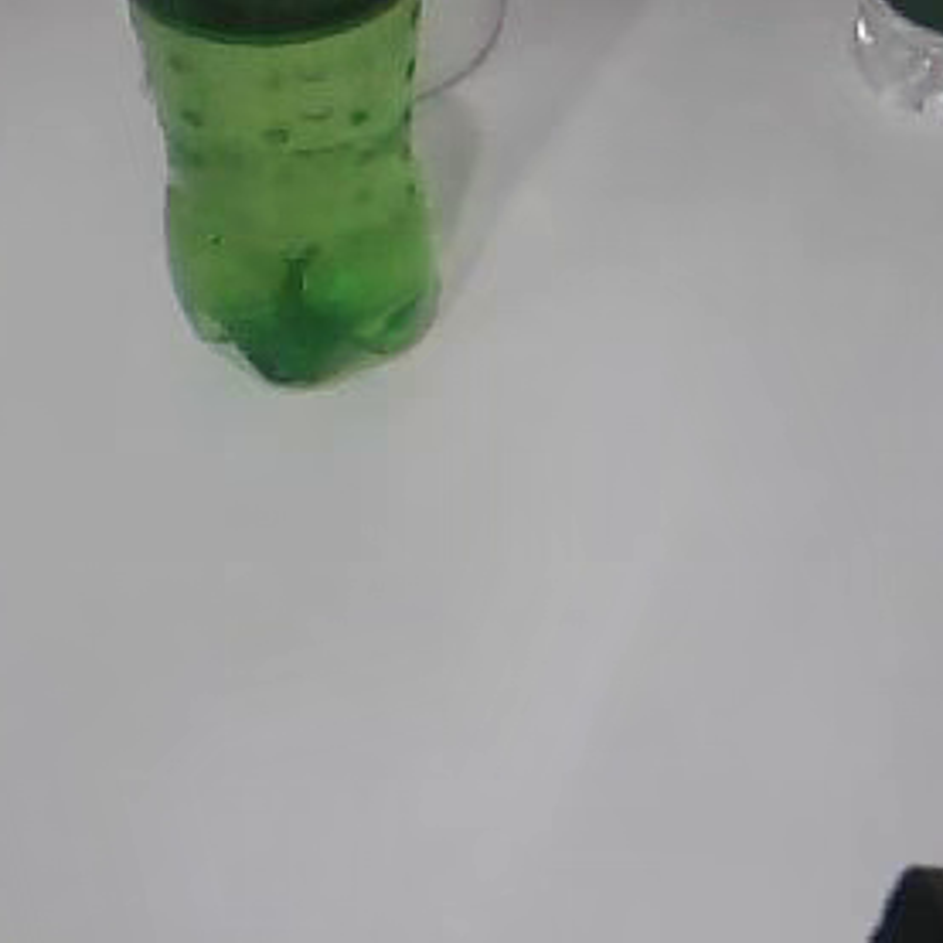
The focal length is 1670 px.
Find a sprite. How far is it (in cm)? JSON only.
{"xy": [274, 11], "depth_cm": 30.3}
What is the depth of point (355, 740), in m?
0.326
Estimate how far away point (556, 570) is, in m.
0.350
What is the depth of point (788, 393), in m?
0.379
